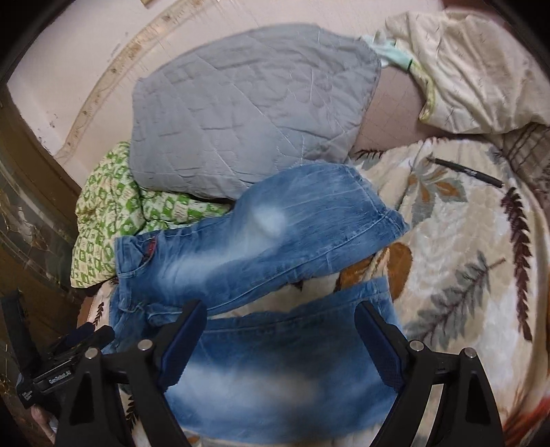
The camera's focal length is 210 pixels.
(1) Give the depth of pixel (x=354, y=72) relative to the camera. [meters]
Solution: 0.25 meters
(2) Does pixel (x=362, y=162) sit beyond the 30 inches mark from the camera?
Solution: no
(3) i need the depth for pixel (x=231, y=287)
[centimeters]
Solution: 29 centimeters
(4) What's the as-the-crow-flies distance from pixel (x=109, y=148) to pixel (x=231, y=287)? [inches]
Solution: 40 inches
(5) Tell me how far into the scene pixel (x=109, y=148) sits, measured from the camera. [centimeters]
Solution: 70 centimeters
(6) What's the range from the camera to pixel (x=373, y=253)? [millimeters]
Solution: 246 millimeters
